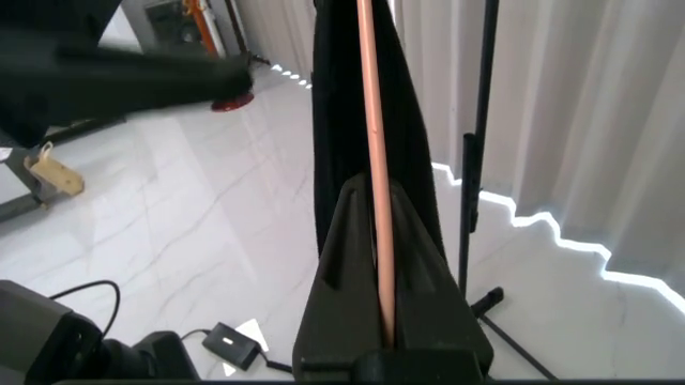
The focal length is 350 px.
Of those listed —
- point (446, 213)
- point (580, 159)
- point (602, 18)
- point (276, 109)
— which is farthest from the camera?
point (276, 109)

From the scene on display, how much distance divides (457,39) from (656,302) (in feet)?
3.694

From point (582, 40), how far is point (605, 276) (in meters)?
0.778

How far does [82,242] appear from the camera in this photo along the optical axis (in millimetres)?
1832

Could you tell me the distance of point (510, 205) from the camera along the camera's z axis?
4.849ft

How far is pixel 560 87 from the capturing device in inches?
44.71

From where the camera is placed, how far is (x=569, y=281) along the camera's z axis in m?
1.168

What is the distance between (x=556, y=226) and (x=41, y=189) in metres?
2.912

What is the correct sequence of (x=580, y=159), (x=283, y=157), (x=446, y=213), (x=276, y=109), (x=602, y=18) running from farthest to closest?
(x=276, y=109), (x=283, y=157), (x=446, y=213), (x=580, y=159), (x=602, y=18)

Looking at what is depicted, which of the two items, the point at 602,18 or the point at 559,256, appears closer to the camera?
the point at 602,18

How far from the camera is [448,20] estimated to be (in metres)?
1.350

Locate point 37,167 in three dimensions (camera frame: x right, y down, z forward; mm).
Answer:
(-1814, -152, 2036)

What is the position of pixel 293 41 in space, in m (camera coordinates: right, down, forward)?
(-0.360, -1.180, 2.671)

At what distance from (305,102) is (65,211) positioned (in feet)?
5.615

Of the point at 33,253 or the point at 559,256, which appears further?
the point at 33,253

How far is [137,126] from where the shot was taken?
2.887m

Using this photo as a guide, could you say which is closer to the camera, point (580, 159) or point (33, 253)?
point (580, 159)

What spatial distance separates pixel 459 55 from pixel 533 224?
2.444 ft

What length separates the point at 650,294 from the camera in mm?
1089

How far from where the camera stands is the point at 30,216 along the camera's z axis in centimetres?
214.3

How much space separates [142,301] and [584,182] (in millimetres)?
1799

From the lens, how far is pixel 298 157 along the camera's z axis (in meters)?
2.060

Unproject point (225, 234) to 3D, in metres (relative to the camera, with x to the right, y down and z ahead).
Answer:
(-0.557, 0.204, 1.671)
